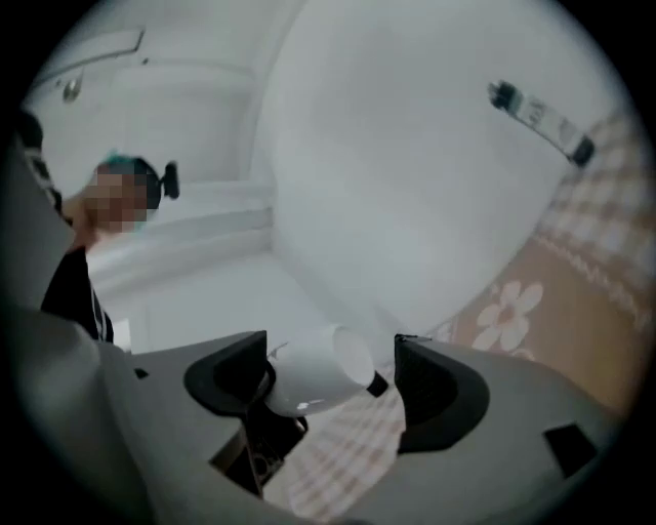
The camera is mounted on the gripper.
the point at column 317, row 271 depth from viewpoint:
0.842 metres
the point at column 312, row 321 distance from viewpoint:
0.857 metres
estimated 3D distance, the point at column 260, row 253 to the point at column 337, row 321:
0.770 metres
